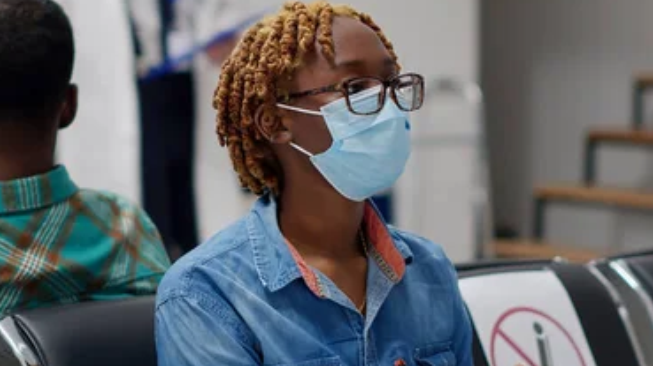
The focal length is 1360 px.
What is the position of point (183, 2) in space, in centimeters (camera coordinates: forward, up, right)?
(425, 57, -45)

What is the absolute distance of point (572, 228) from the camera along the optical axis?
6.70m

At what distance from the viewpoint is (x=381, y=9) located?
220 inches

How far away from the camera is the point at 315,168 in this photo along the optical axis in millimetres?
1534

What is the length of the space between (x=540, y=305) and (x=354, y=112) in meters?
0.61

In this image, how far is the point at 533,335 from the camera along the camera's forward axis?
1.97 metres

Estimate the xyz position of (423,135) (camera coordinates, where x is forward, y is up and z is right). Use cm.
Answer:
(595, 21, 42)

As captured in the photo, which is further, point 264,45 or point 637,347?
point 637,347

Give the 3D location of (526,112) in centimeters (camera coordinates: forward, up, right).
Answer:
(699, 36, 102)

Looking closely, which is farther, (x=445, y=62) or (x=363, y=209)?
(x=445, y=62)

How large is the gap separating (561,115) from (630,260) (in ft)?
15.5

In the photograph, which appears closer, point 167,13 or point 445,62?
point 167,13

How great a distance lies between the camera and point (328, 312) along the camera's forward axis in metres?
1.49

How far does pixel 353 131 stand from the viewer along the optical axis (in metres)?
1.52

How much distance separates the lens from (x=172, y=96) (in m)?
4.26

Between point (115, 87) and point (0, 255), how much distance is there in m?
2.59

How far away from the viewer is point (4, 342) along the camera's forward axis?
1.49 m

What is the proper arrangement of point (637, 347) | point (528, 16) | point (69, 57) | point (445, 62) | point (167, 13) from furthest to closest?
point (528, 16)
point (445, 62)
point (167, 13)
point (637, 347)
point (69, 57)

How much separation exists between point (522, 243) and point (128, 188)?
2.47 metres

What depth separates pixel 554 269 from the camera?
2.07m

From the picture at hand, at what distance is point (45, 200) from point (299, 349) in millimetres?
416

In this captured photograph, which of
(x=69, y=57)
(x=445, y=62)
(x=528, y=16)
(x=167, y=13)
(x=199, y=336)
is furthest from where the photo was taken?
(x=528, y=16)

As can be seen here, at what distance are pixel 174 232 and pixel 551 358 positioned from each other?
8.22 ft
